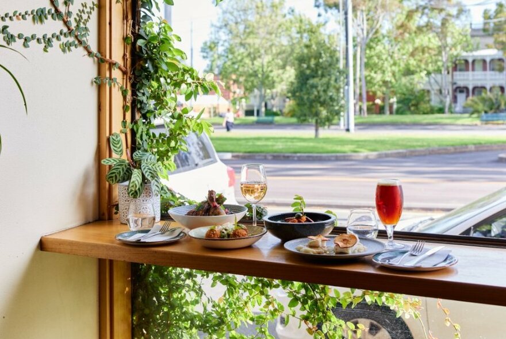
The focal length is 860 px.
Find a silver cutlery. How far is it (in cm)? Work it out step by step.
Position in the image: (424, 256)
Edge pixels: (404, 265), (443, 246)
Size in pixels = sqrt((443 - 404)**2 + (265 - 246)**2) = 43 px
True size ~ 11.3 cm
Depth = focal length * true size / size in pixels = 860 * 11.3 / 43 = 226.0 cm
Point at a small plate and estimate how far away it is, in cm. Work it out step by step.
Position in the image: (364, 241)
Edge pixels: (285, 247), (384, 248)
Size in pixels = sqrt((384 - 285)**2 + (248 - 247)**2) = 99 px
True size ~ 26.9 cm
Depth = focal length * true size / size in pixels = 860 * 26.9 / 99 = 233.7 cm
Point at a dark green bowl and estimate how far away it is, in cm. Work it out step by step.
Position in the image: (301, 228)
Edge pixels: (265, 227), (334, 224)
Size in pixels = sqrt((334 - 265)**2 + (227 - 224)**2) = 69 px
True size ~ 19.8 cm
Depth = focal length * true size / size in pixels = 860 * 19.8 / 69 = 246.8 cm
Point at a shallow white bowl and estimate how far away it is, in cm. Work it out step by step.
Position in the image: (206, 220)
Edge pixels: (172, 218), (245, 214)
Size in pixels = sqrt((245 - 172)**2 + (218 - 214)**2) = 73 px
True size ~ 22.4 cm
Depth = focal length * true size / size in pixels = 860 * 22.4 / 73 = 263.9 cm
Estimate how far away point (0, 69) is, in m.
2.513
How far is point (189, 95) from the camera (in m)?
3.047
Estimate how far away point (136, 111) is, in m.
3.119
